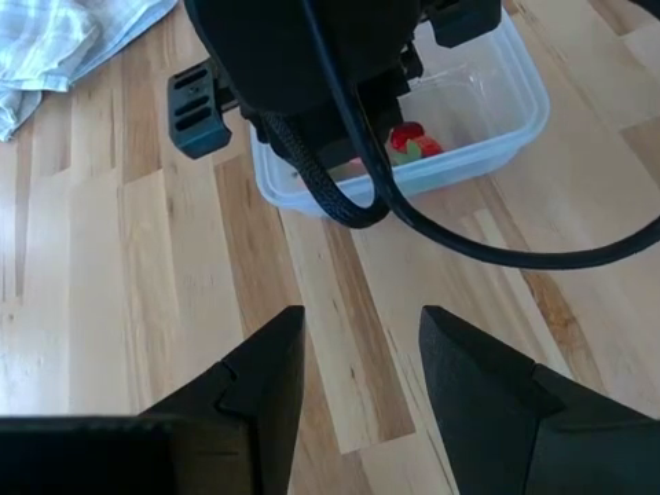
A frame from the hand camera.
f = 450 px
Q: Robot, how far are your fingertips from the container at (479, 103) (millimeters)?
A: 251
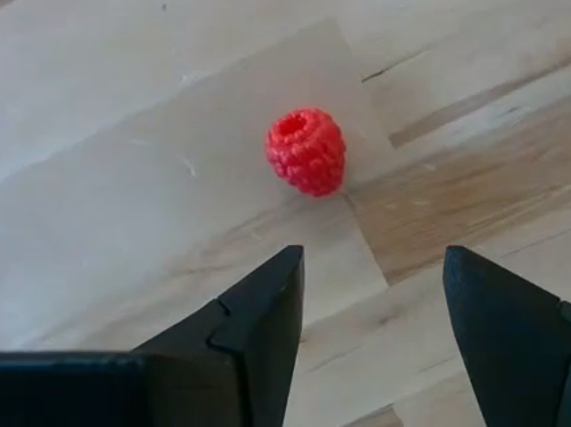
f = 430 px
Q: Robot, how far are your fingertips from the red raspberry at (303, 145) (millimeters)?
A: 41
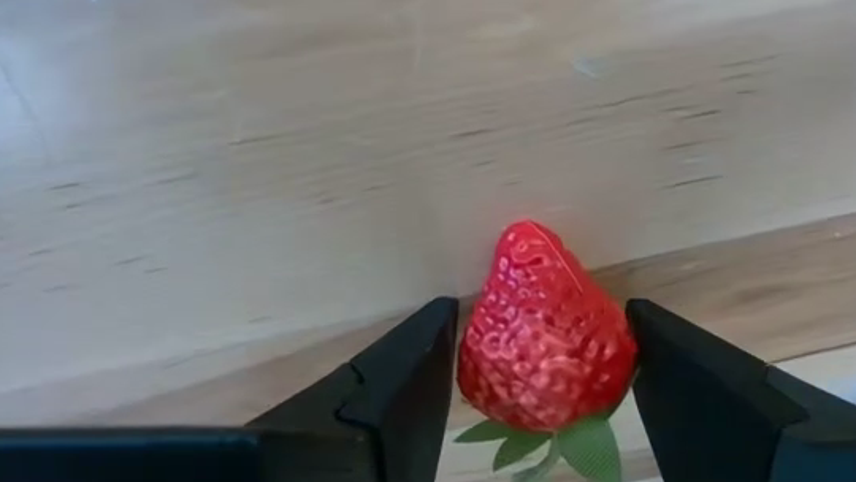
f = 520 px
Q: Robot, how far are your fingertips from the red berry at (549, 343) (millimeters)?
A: 27
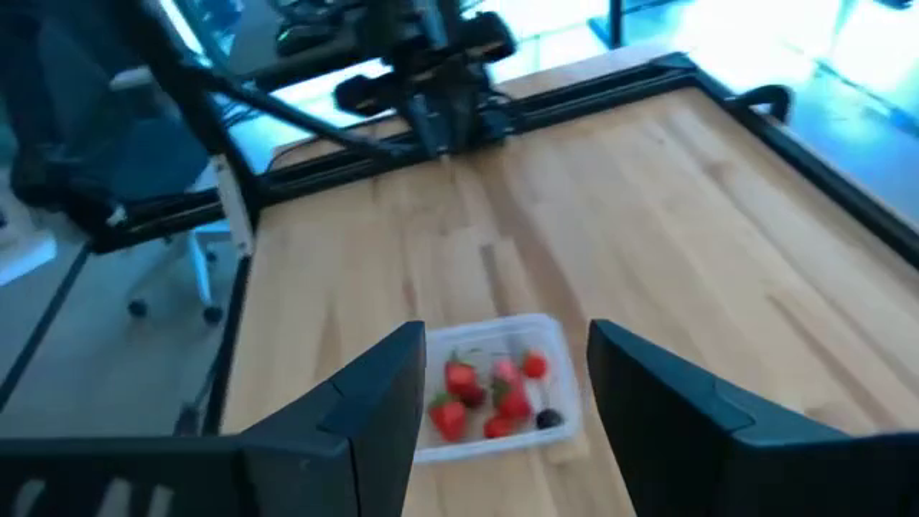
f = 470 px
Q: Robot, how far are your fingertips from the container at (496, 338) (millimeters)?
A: 371
